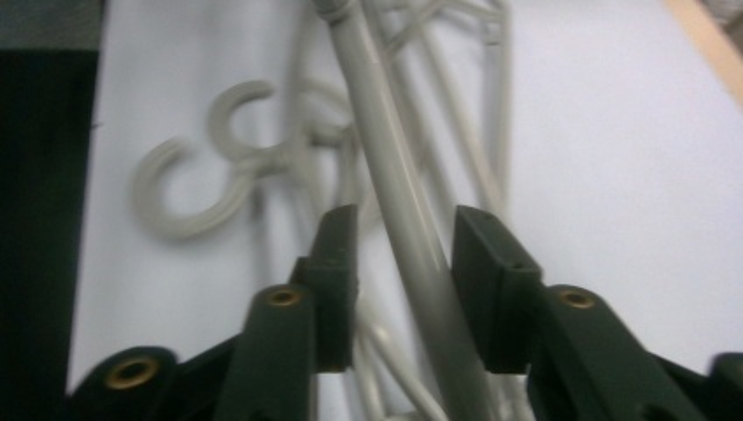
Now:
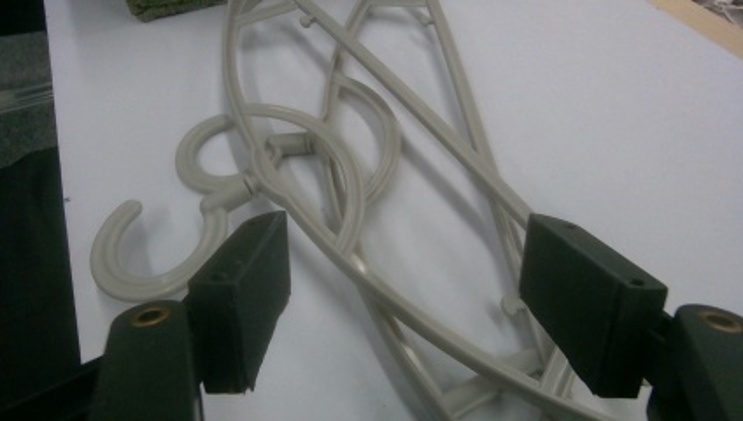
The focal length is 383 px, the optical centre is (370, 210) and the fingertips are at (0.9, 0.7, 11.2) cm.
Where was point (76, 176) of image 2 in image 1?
[113, 102]
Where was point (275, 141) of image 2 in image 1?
[311, 127]
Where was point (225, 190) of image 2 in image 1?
[249, 163]
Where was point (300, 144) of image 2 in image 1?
[333, 137]
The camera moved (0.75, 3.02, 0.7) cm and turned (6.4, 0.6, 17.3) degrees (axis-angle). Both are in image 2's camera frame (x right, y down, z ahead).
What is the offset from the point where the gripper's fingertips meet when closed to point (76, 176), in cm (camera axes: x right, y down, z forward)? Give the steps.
In image 1: (113, 102)
Lens distortion: small
Without the rotation = (113, 102) rotated by (-6.4, -0.6, -17.3) degrees = (97, 226)
Disparity in y = 226 - 176 = 50 px
Pixels from centre = 226 - 210 = 16 px
Depth = (focal length * move down - pixels from centre * move ahead) / disparity = (383 * 3.02 - 16 * 0.7) / 50 = (1156.66 - 11.2) / 50 = 1145.46 / 50 = 22.9 cm
Right of the camera ~ -17.8 cm
Down from the camera ~ -2.1 cm
From the fingertips = (right, down, depth) - fingertips = (-17.8, -2.1, 22.9) - (0.9, 0.7, 11.2) = (-18.7, -2.8, 11.7) cm
Between the fingers? no
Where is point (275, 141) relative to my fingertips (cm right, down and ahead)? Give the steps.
In image 1: (311, 127)
Lens distortion: small
Without the rotation = (311, 127) rotated by (-6.4, -0.6, -17.3) degrees = (292, 192)
Disparity in y = 192 - 141 = 51 px
Pixels from centre = 192 - 210 = -18 px
Depth = (focal length * move down - pixels from centre * move ahead) / disparity = (383 * 3.02 - (-18) * 0.7) / 51 = (1156.66 - (-12.6)) / 51 = 1169.26 / 51 = 22.9 cm
Right of the camera = (x - centre x) * depth / focal length = (275 - 370) * 22.9 / 383 = -5.7 cm
Down from the camera = (y - centre y) * depth / focal length = (141 - 210) * 22.9 / 383 = -4.1 cm
From the fingertips = (right, down, depth) - fingertips = (-5.7, -4.1, 22.9) - (0.9, 0.7, 11.2) = (-6.6, -4.8, 11.7) cm
Between the fingers? no
